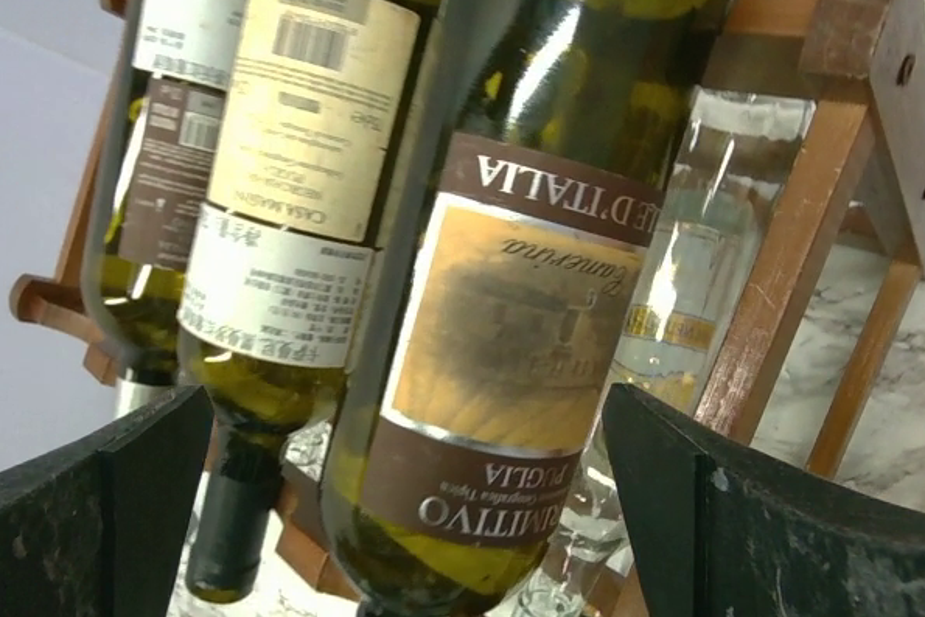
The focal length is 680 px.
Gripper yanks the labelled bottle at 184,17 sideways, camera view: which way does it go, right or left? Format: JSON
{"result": "right"}
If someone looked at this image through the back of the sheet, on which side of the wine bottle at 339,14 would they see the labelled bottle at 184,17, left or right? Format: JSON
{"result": "right"}
